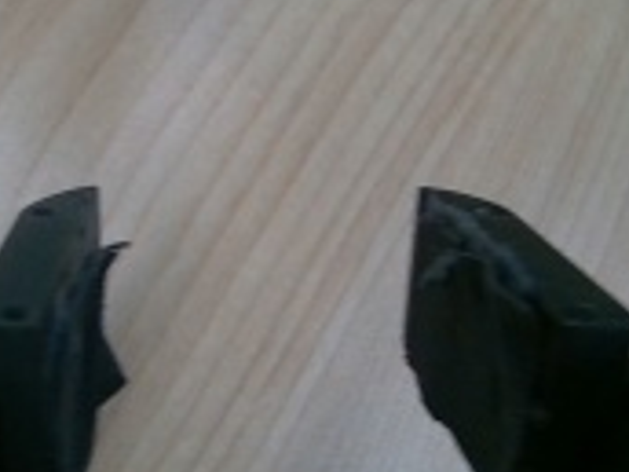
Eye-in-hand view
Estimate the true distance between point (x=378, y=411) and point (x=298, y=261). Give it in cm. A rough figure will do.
3

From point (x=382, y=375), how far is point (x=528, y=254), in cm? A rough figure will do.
7

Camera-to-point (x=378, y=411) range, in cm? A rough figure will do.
15

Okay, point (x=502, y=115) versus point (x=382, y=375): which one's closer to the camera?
point (x=382, y=375)

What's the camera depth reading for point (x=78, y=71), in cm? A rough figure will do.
14

